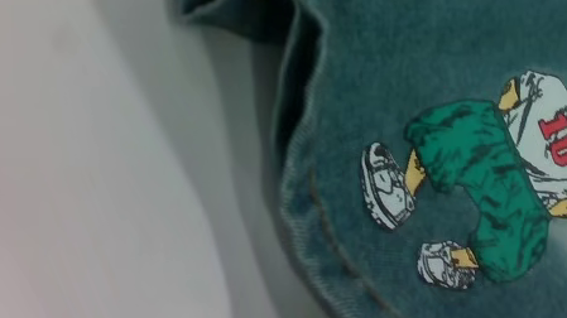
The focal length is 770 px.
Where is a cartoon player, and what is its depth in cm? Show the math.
Position in the image: (514, 167)
Endpoints: (463, 102), (541, 256)
Apparent size = sqrt((541 - 463)^2 + (256 - 102)^2) = 173 px
Actual size: about 5.7 cm
Distance = focal length * actual size / apparent size = 770 * 5.7 / 173 = 25.4 cm
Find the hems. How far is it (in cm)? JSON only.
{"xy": [301, 54], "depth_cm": 19.7}
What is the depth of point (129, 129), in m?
0.176
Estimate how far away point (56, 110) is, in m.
0.166
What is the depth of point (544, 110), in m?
0.291
